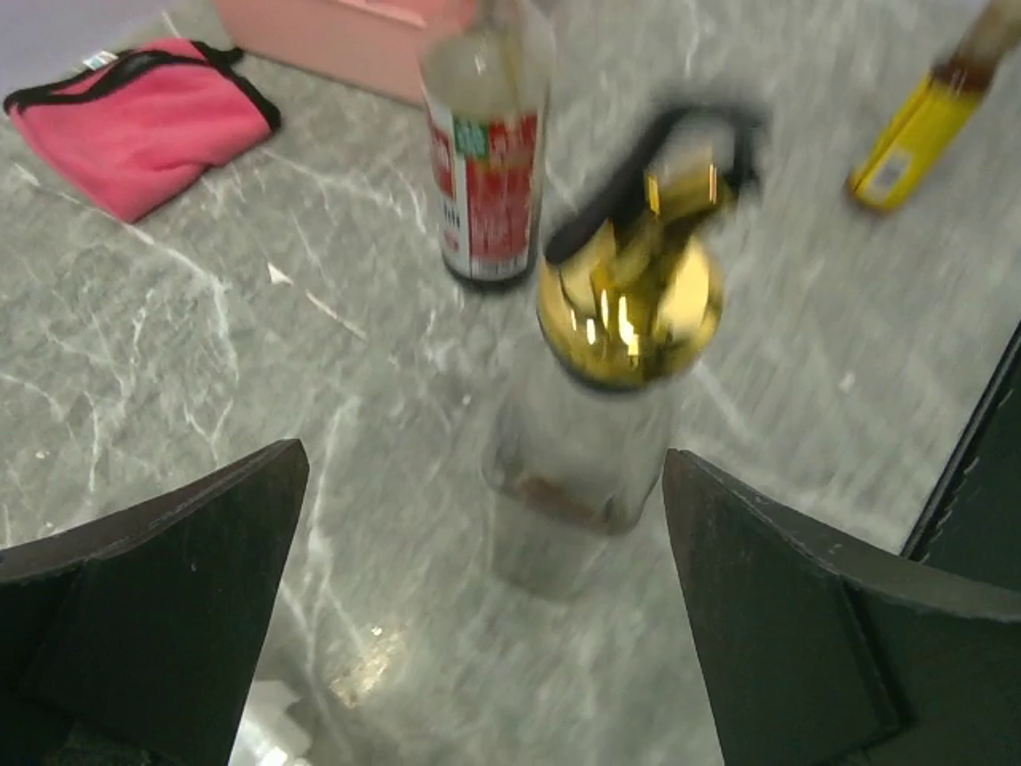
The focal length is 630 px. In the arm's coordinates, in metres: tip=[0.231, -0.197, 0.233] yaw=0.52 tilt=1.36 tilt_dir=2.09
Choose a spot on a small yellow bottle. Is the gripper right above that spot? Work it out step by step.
Small yellow bottle: at (948, 96)
Going straight down, the gripper lands at: (493, 602)
Gap right in the image ≈ 0.268 m
Gap up in the image ≈ 0.279 m
Image right, in the arm's axes = (cos(yaw), sin(yaw)) = (cos(0.52), sin(0.52)) = (0.868, 0.497)
Image up, in the arm's axes = (-sin(yaw), cos(yaw)) = (-0.497, 0.868)
Move = gap right · image right + gap up · image up = 0.268 · (0.868, 0.497) + 0.279 · (-0.497, 0.868) = (0.094, 0.375) m
New position = tip + move = (0.231, -0.197) + (0.094, 0.375) = (0.325, 0.178) m
Distance to move = √(0.094² + 0.375²) = 0.387 m
Lined up (within 0.02 m)? 0.387 ≥ 0.02, so no
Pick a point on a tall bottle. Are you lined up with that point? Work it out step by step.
Tall bottle: at (487, 72)
Going straight down, the gripper lands at: (493, 602)
Gap right in the image ≈ -0.006 m
Gap up in the image ≈ 0.193 m
Image right, in the arm's axes = (cos(yaw), sin(yaw)) = (cos(0.52), sin(0.52)) = (0.868, 0.497)
Image up, in the arm's axes = (-sin(yaw), cos(yaw)) = (-0.497, 0.868)
Move = gap right · image right + gap up · image up = -0.006 · (0.868, 0.497) + 0.193 · (-0.497, 0.868) = (-0.101, 0.165) m
New position = tip + move = (0.231, -0.197) + (-0.101, 0.165) = (0.130, -0.032) m
Distance to move = √((-0.101)² + 0.165²) = 0.193 m
Lined up (within 0.02 m)? 0.193 ≥ 0.02, so no
